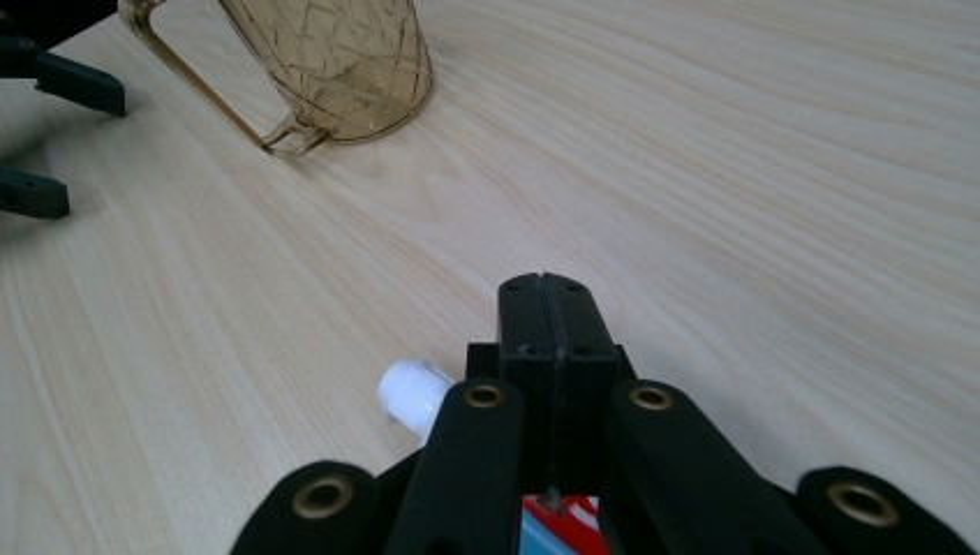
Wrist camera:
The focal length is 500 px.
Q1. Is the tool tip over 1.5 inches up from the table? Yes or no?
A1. Yes

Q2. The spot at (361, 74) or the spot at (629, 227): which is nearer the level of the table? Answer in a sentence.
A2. It's the spot at (629, 227).

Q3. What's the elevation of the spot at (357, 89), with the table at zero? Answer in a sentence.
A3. Its height is 1 inch.

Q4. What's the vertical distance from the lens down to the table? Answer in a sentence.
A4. It's 6 inches up.

